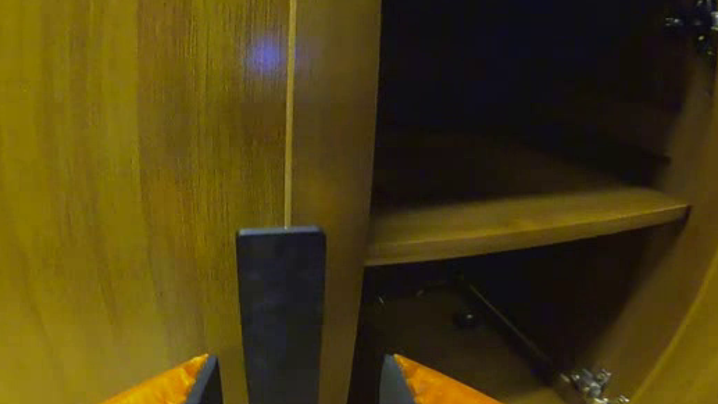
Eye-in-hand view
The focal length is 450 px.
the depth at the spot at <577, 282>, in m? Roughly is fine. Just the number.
0.31
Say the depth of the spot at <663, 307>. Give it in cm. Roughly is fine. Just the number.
23
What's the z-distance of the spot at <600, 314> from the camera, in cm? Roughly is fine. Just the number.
28
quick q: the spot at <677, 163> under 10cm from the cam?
nope
